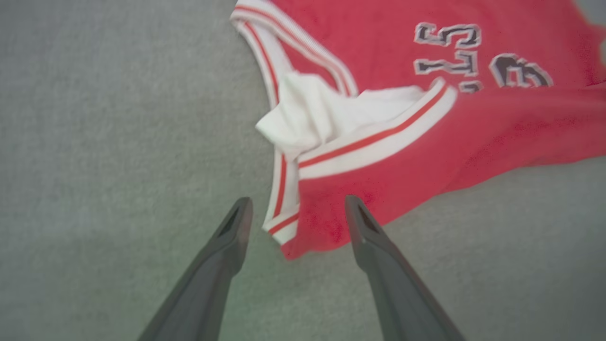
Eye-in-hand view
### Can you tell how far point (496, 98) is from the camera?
about 6.4 inches

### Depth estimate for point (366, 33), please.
about 7.4 inches

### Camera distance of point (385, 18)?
about 7.7 inches

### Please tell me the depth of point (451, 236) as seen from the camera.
about 6.7 inches

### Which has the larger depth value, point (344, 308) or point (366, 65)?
point (366, 65)

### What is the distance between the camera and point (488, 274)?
about 6.8 inches

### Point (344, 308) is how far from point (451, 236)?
about 3.8 inches

